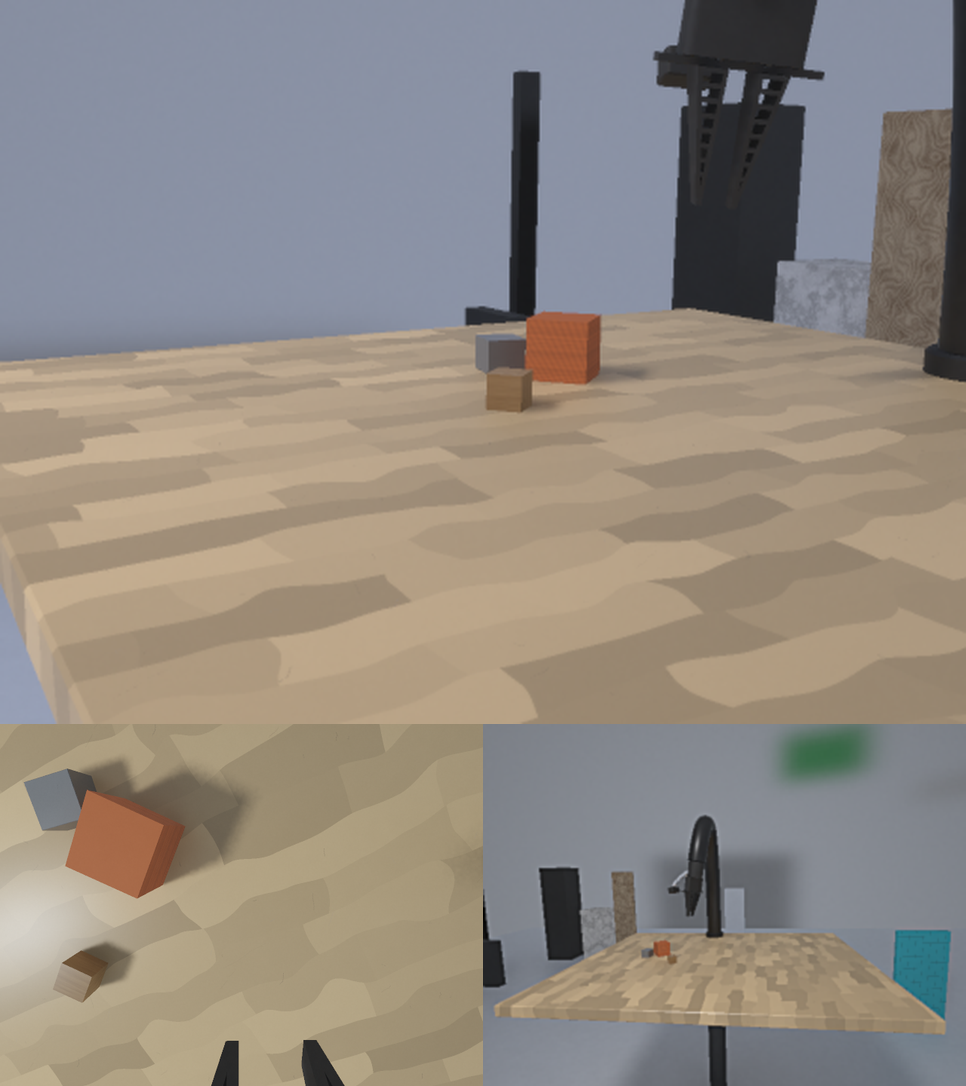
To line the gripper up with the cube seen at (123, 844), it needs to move 79 mm left.
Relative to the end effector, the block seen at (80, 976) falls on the left.
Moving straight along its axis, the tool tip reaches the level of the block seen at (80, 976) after 119 mm.
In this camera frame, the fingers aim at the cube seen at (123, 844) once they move up.
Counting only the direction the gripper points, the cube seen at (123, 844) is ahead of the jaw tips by 104 mm.
